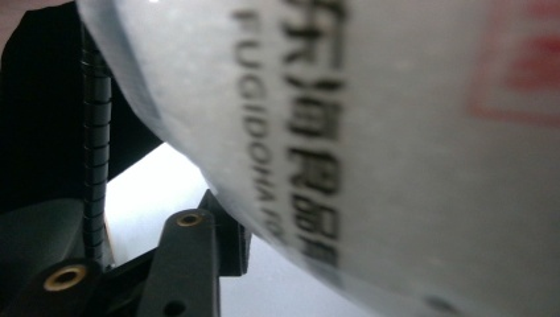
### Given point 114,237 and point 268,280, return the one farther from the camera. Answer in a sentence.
In terms of distance to the camera, between point 114,237 and point 268,280 the larger belongs to point 114,237.

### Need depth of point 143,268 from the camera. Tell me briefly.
The camera sees point 143,268 at a depth of 0.076 metres.

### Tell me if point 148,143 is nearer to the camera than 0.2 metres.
Nope.

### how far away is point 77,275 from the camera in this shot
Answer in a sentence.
Seen from the camera, point 77,275 lies at a depth of 0.066 metres.

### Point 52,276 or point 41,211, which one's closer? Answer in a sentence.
Between point 41,211 and point 52,276, the one closer to the camera is point 52,276.

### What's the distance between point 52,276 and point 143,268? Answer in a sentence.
Measured in 3D, the distance from point 52,276 to point 143,268 is 0.019 metres.

